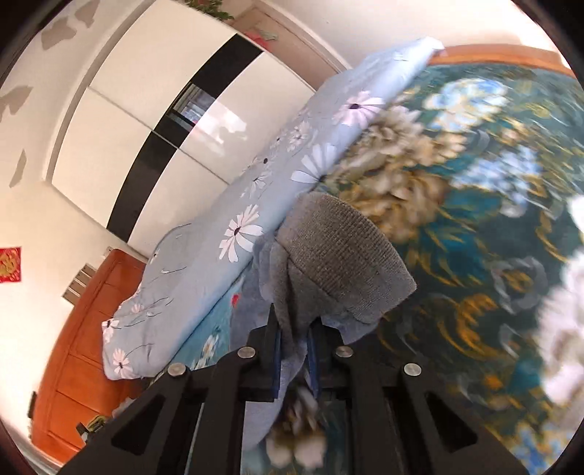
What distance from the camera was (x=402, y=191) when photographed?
29.4cm

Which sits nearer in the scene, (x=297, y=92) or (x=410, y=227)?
(x=410, y=227)

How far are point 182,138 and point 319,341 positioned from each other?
1844 mm

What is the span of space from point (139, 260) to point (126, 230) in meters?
0.330

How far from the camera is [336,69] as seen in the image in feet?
7.634

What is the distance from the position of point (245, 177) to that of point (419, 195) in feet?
3.298

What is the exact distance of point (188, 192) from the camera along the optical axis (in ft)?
5.485

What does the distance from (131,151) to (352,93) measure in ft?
5.789

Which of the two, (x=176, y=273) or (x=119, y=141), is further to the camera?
(x=119, y=141)

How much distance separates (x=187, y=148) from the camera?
58.53 inches

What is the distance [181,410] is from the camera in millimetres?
48

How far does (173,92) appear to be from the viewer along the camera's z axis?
1.212 meters

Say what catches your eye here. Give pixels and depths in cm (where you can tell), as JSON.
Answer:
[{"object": "small red tag", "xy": [235, 300]}, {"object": "grey garment", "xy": [339, 263], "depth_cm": 9.3}, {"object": "red wall hanging", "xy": [10, 264]}]

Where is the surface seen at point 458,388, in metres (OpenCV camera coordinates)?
(0.139, 0.113, 0.120)

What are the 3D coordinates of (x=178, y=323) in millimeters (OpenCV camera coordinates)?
(-404, 255, 705)

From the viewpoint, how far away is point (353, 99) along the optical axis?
1.525ft

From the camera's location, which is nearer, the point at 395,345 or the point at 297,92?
the point at 395,345

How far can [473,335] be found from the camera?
0.442 ft
